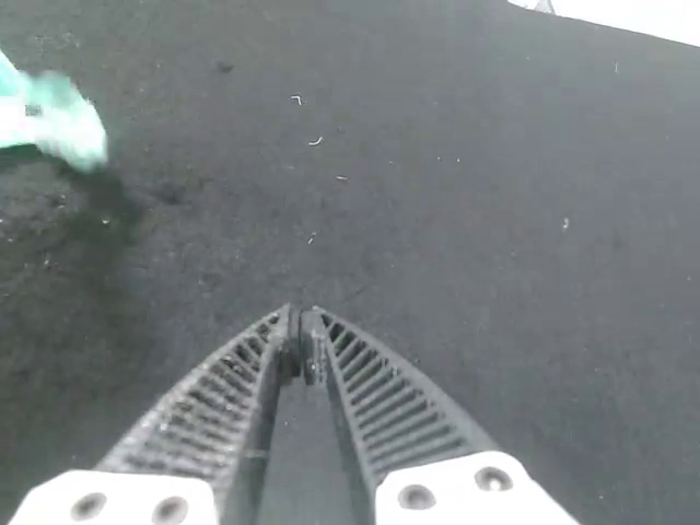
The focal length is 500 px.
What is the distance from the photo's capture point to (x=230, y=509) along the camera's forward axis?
77mm

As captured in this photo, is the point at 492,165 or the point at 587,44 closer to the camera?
the point at 492,165

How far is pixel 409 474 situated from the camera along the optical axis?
7.8 cm

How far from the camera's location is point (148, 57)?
27.8cm

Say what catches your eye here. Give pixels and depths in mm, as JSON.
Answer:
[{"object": "pouch", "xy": [54, 115], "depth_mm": 219}]

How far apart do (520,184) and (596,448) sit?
13.5 centimetres

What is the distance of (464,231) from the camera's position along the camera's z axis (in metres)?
0.24

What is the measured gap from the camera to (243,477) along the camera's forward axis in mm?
85

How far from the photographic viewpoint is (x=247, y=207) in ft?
0.77

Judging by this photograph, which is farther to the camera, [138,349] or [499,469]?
[138,349]

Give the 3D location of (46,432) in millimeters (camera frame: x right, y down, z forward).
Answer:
(-101, 60, 169)

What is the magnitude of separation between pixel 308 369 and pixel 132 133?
17.8 cm

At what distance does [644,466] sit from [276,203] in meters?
0.19

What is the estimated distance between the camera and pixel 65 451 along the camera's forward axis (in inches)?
6.54

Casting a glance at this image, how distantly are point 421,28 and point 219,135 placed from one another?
0.532ft

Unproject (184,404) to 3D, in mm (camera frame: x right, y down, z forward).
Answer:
(-30, 28, 93)

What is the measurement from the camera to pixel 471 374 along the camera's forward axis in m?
0.20

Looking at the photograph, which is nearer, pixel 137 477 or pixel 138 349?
pixel 137 477
